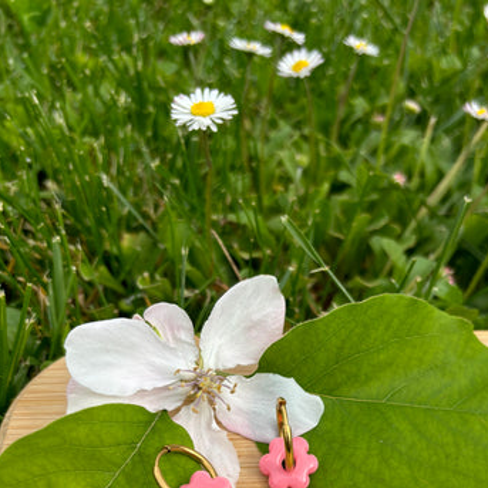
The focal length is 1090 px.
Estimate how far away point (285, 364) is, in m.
0.228
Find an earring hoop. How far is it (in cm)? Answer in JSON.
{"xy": [285, 433], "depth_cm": 21.8}
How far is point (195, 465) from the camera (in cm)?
21.9
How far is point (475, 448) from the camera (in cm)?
22.2
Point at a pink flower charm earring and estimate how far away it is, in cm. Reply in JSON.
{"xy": [288, 457], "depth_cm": 22.0}
